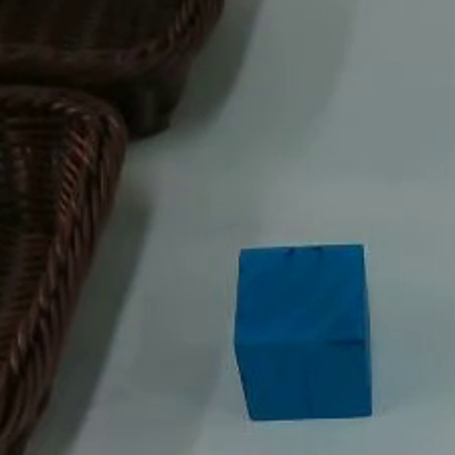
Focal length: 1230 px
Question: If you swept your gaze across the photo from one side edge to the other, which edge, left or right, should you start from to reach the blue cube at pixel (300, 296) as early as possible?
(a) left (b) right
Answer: b

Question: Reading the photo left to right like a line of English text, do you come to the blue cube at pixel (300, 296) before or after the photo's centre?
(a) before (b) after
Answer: b

